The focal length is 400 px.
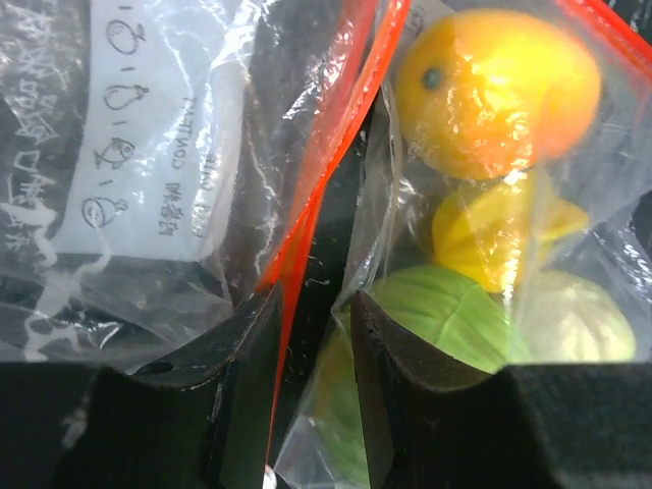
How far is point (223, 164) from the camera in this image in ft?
0.470

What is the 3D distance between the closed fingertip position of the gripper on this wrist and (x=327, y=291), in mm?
37

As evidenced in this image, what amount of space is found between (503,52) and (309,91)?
2.73 inches

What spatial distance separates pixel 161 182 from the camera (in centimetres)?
13.3

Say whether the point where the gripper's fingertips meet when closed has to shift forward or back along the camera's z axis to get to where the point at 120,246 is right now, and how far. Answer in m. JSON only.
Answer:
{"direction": "back", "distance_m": 0.018}

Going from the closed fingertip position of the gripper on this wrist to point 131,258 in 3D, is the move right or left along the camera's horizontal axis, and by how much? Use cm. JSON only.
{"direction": "left", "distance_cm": 6.1}

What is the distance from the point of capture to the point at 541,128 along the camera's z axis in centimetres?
15.3

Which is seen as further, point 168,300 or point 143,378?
point 168,300

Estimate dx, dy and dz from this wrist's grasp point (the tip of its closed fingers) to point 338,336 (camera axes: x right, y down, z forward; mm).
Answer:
(10, 18, 15)

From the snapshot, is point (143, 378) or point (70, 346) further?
point (70, 346)

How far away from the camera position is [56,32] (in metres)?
0.107

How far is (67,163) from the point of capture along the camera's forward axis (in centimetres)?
11.7

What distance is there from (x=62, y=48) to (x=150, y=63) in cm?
2.3

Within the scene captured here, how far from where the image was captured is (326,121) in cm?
15.3

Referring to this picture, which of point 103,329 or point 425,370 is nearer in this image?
point 425,370

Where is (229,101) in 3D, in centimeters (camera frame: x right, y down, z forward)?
(-3.1, -5.1, 13.8)

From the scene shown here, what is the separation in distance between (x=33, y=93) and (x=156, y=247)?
0.056 meters

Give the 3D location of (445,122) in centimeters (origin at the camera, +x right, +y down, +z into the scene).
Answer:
(4.6, -4.5, 14.3)

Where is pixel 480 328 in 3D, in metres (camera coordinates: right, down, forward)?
(0.063, 0.032, 0.156)

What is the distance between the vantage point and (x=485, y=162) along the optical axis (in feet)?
0.494

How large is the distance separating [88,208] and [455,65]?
128 mm

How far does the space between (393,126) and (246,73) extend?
6.0cm

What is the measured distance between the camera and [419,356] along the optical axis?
8.4 cm

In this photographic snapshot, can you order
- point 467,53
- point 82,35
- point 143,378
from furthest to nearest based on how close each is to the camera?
point 467,53, point 82,35, point 143,378

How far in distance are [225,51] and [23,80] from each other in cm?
5.9

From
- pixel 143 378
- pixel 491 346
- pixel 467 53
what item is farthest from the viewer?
pixel 491 346

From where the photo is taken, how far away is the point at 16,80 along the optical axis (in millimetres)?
105
